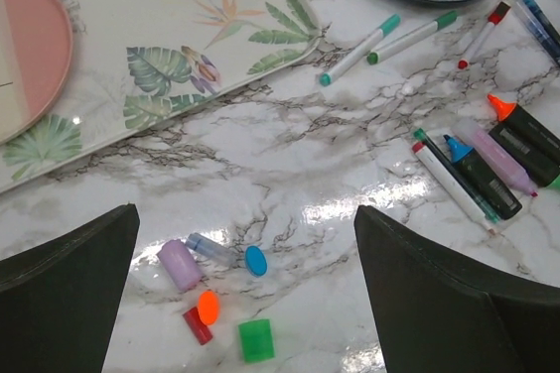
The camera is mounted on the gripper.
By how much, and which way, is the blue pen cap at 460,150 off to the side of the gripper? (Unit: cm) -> right 20.1 cm
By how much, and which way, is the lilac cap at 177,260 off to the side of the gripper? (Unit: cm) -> left 6.6 cm
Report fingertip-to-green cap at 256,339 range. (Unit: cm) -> 21.1 cm
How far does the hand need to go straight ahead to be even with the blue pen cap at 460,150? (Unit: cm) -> 17.4 cm
